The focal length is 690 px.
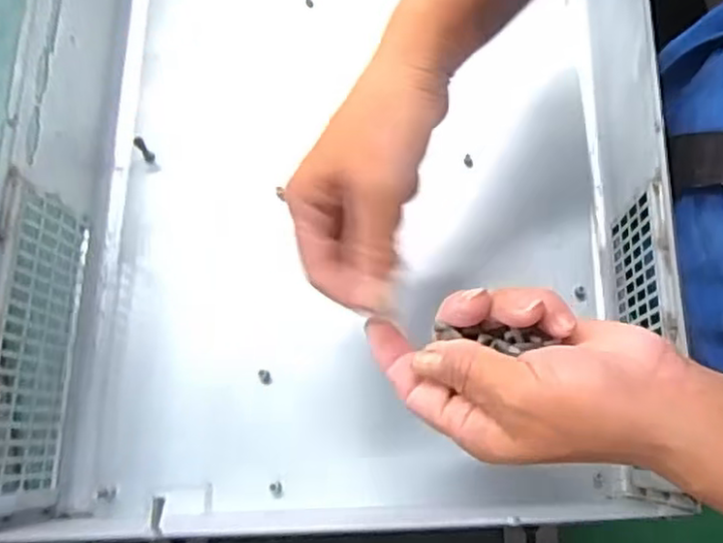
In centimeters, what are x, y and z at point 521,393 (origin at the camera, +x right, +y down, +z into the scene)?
(6.2, 4.6, 25.6)

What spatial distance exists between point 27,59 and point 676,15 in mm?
1124

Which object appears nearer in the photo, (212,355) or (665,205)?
(665,205)

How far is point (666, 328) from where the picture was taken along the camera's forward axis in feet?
1.061

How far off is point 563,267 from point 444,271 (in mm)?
77

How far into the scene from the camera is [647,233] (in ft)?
1.130

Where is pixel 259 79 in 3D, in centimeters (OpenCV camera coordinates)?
(-6.6, -13.2, 48.5)

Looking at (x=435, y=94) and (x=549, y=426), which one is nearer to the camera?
(x=549, y=426)

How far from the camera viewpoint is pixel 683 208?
353 mm

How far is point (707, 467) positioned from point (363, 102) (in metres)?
0.195

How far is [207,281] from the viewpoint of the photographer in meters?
0.452

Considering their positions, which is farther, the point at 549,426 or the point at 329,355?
the point at 329,355

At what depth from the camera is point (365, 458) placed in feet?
1.379

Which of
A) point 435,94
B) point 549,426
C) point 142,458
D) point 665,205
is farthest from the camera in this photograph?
point 142,458

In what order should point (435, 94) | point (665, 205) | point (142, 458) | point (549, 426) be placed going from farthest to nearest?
1. point (142, 458)
2. point (665, 205)
3. point (435, 94)
4. point (549, 426)

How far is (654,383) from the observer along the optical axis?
25.2 cm

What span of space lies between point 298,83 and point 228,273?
138 mm

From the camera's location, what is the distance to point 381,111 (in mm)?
280

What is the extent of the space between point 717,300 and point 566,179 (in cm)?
13.2

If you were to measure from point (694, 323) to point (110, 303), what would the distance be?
345 millimetres

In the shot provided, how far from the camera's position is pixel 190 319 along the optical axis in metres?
0.447

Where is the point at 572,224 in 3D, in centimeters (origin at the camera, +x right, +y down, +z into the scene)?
(13.9, -3.1, 43.5)

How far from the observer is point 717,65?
1.157 ft
